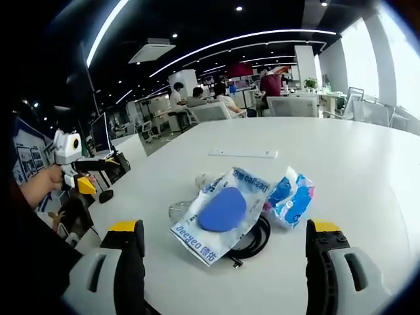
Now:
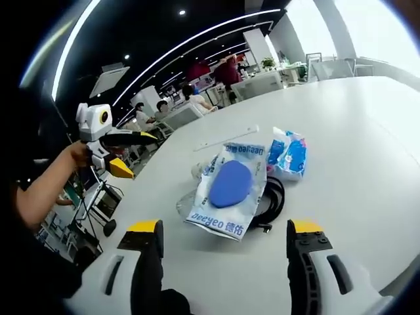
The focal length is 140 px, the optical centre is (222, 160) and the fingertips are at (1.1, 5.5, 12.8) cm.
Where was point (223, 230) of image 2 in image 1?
[198, 251]
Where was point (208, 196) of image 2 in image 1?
[198, 214]
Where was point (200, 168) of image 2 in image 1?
[204, 181]
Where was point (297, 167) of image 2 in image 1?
[292, 218]
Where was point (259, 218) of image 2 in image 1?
[235, 252]
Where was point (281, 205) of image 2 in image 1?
[261, 247]
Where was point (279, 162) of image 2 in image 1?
[277, 207]
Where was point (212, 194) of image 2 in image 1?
[203, 214]
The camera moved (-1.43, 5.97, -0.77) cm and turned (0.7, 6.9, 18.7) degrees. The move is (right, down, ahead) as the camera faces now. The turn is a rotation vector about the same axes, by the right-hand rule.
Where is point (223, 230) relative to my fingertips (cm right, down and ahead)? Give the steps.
Match in image 1: (198, 251)
Lens distortion: too large to triangulate
Depth by eye ≈ 21.4 cm
Right of the camera ≈ 0.2 cm
Down from the camera ≈ 11.7 cm
From the fingertips = (right, down, depth) - fingertips = (0.2, 11.7, 21.4) - (1.1, 5.5, 12.8) = (-0.9, 6.2, 8.6) cm
Is that point where the fingertips would close? no
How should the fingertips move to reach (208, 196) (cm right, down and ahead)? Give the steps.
Match in image 1: (198, 214)
Lens distortion: too large to triangulate
Depth by eye ≈ 27.4 cm
Right of the camera ≈ -2.9 cm
Down from the camera ≈ 7.3 cm
From the fingertips = (right, down, depth) - fingertips = (-2.9, 7.3, 27.4) - (1.1, 5.5, 12.8) = (-4.0, 1.8, 14.6) cm
Is that point where the fingertips would close? no
